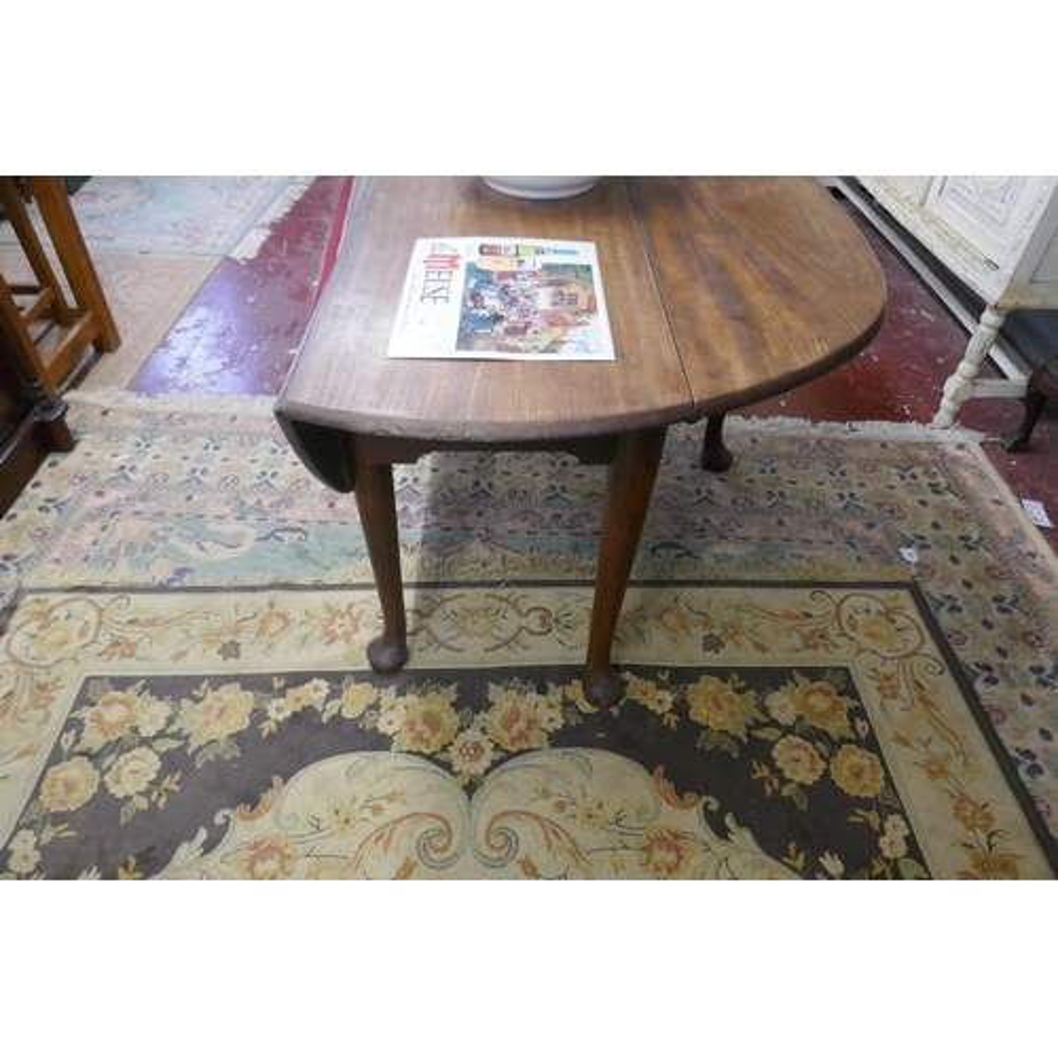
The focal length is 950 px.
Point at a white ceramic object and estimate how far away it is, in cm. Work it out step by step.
Location: (540, 185)
Endpoints: (483, 178), (593, 185)
Size in the image = √((593 - 483)² + (185 - 178)²) = 110 px
Physical size ≈ 24.1 cm
Depth = focal length × physical size / size in the image = 950 × 24.1 / 110 = 208.1 cm
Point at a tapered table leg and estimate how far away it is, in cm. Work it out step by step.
Location: (618, 553)
Endpoints: (593, 703), (640, 430)
Size in the image = √((640 - 593)² + (703 - 430)²) = 277 px
Physical size ≈ 51.6 cm
Depth = focal length × physical size / size in the image = 950 × 51.6 / 277 = 177.0 cm
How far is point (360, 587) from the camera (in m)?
2.31
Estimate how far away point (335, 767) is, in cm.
195.8
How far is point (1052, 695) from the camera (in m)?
2.11
